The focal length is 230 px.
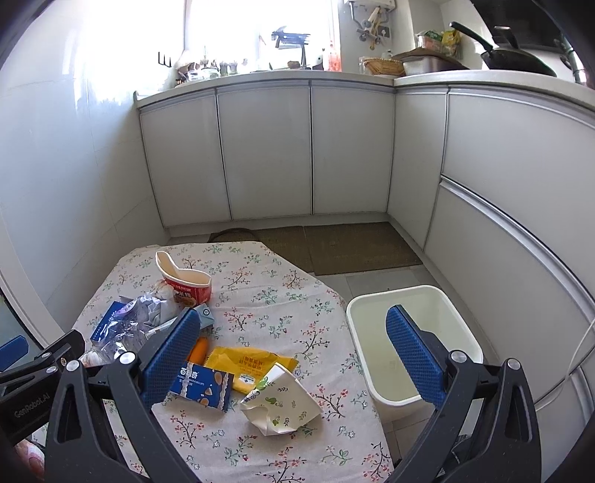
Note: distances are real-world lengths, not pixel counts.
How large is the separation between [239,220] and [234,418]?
38.82 inches

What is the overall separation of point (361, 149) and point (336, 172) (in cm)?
16.3

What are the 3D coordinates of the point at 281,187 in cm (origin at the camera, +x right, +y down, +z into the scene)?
(-5.3, -27.3, 104.3)

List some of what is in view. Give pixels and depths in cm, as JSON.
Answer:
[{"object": "white bin", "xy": [376, 337], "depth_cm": 47.3}, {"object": "yellow wrapper", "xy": [249, 362], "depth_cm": 29.7}, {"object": "crumpled paper cup", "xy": [282, 403], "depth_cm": 22.9}, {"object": "brown mat", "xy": [356, 245], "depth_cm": 103.2}]

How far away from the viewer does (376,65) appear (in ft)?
2.586

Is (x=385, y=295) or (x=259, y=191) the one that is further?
(x=259, y=191)

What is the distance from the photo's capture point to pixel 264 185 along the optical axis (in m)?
1.032

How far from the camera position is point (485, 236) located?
467 millimetres

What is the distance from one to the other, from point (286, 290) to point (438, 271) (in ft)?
2.158

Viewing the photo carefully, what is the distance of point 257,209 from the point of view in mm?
1097

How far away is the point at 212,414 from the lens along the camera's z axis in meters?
0.234

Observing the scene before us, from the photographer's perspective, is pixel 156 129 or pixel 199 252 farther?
pixel 156 129

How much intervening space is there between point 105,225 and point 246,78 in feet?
2.621

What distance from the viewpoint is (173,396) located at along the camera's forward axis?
0.249 m

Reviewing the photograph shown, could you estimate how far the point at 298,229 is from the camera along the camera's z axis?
116.9cm

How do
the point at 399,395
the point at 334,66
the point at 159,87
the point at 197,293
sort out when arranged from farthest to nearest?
the point at 334,66 > the point at 159,87 > the point at 399,395 > the point at 197,293

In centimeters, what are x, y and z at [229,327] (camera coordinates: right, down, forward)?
(-11.0, 14.1, 37.0)

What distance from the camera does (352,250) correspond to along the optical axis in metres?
1.002
